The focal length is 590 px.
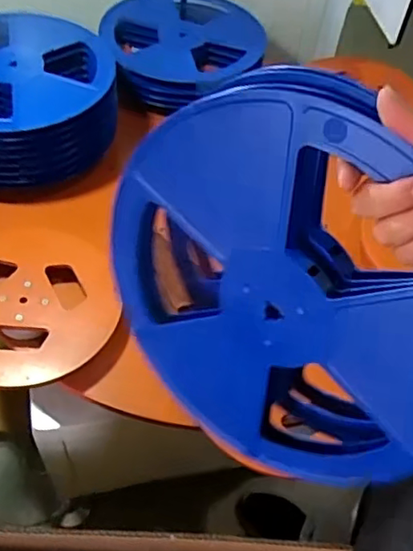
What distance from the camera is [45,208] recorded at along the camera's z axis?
1.00 m

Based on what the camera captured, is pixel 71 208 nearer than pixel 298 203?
No

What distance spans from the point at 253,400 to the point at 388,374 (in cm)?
13.0

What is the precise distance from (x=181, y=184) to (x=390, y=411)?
234mm

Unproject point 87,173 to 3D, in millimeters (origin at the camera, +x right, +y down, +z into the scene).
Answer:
(-214, -182, 1085)

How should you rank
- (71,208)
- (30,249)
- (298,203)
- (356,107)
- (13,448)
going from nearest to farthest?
(356,107)
(298,203)
(30,249)
(71,208)
(13,448)

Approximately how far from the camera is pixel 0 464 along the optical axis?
3.955 feet

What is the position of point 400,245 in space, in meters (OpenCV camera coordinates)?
(0.120, -0.018, 0.371)

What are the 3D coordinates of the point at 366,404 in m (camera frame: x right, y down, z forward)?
(0.123, 0.100, 0.451)

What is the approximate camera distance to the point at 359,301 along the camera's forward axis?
422 millimetres

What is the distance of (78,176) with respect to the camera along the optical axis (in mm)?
1074

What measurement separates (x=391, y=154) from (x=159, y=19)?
0.99 metres

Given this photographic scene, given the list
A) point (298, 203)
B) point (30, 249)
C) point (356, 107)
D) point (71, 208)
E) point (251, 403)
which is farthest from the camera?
point (71, 208)

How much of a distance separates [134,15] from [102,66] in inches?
9.38

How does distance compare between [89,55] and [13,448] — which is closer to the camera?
[89,55]

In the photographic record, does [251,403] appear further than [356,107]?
Yes

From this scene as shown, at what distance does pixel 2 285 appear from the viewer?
2.838 feet

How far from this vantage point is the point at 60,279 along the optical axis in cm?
88.7

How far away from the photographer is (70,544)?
0.60 m

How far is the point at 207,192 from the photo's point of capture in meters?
0.45

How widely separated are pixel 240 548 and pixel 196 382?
23.3 cm

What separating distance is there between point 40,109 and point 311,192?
631mm

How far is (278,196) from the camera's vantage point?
0.42m
